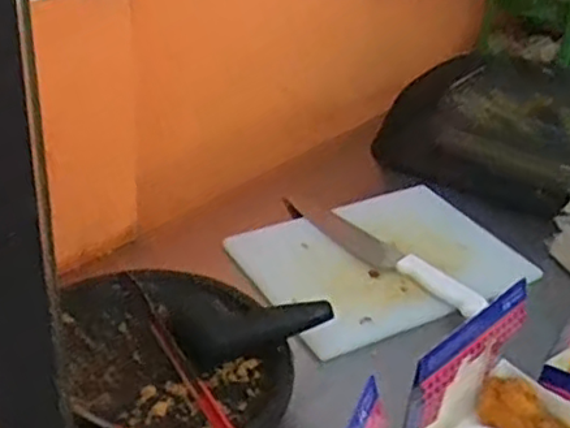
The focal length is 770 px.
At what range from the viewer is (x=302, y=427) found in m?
0.818

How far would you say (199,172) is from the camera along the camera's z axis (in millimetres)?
1267

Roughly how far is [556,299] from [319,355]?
37.5 centimetres

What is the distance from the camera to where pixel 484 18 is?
1.474 m

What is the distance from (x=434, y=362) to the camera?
67.0 centimetres

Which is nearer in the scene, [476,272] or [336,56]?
[476,272]

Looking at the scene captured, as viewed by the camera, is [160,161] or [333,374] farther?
[160,161]

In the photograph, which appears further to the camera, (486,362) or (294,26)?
(294,26)

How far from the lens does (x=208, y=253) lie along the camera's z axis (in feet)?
4.192

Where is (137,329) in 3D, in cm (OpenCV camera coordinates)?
(-15.6, 12.2, 82.6)

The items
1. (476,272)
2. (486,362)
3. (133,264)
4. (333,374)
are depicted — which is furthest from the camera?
(133,264)

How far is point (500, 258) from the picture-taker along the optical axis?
3.420ft

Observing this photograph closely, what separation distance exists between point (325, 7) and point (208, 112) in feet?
0.827

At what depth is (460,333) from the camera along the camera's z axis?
68.9cm

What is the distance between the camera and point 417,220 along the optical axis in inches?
43.99

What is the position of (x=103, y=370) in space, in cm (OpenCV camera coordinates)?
(-18.1, 15.5, 77.9)

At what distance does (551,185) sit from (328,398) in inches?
21.54

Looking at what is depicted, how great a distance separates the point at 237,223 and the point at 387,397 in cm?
49.3

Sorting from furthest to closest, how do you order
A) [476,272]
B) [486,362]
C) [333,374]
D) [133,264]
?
[133,264] > [476,272] > [333,374] > [486,362]

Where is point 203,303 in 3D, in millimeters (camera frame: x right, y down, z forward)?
(-90, 99, 860)

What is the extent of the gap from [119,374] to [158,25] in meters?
0.607

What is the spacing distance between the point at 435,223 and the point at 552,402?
38.3 centimetres

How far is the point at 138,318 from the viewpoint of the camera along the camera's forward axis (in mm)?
838
